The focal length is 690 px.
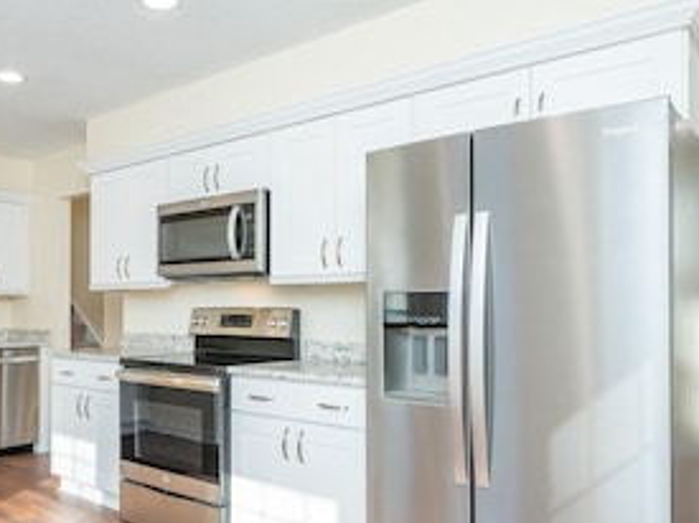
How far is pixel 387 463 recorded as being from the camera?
263cm

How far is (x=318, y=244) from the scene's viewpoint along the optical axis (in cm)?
353

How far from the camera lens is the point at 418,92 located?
327 centimetres

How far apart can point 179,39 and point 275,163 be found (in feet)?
2.66

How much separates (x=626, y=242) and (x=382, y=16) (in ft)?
5.80

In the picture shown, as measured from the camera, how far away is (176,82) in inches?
164

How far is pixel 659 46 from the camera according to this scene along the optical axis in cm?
281

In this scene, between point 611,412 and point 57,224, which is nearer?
point 611,412

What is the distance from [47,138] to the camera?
5118mm

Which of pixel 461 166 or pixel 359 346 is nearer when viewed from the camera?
pixel 461 166

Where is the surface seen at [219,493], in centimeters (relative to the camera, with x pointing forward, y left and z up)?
(325, 64, -115)

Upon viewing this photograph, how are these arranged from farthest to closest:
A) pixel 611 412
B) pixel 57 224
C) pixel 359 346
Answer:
pixel 57 224 → pixel 359 346 → pixel 611 412

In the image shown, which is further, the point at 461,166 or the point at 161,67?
the point at 161,67

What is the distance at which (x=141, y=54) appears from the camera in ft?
12.0

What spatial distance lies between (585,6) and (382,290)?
1331 millimetres

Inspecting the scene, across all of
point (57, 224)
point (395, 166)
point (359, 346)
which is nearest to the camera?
point (395, 166)

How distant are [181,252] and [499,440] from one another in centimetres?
223

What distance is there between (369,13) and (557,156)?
57.8 inches

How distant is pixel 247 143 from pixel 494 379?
2.03 metres

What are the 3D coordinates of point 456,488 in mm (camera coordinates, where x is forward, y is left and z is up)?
(2481, -340, -792)

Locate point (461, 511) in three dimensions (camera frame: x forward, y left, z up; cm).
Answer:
(247, -36, -87)

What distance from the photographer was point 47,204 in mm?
5652

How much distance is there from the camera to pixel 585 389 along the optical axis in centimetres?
232
